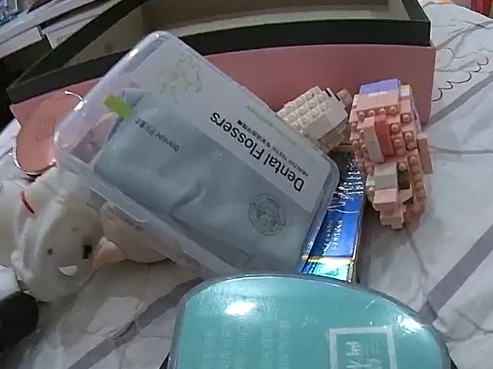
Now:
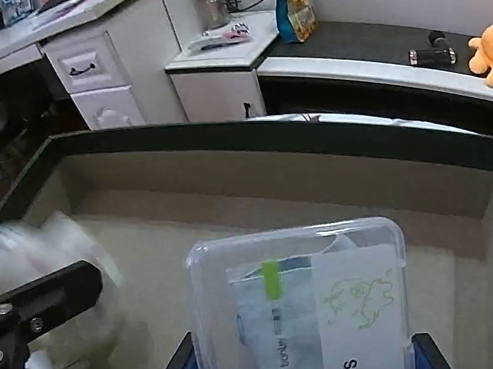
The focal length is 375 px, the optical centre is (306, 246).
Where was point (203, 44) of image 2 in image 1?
hidden
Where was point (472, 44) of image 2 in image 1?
hidden
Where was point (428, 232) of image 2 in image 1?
[358, 7]
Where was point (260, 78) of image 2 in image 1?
hidden
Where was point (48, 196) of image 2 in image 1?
[134, 17]
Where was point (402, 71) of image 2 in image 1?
hidden
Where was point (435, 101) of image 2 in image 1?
hidden
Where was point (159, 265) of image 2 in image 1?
[214, 29]
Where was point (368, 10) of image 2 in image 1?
out of view
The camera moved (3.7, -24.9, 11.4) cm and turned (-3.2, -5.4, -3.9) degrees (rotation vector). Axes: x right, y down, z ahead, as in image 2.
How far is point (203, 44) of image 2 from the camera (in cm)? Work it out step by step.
In image 1: hidden, so can't triangulate
Depth: about 100.1 cm
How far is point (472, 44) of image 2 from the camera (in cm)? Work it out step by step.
In image 1: hidden, so can't triangulate
Depth: about 82.2 cm
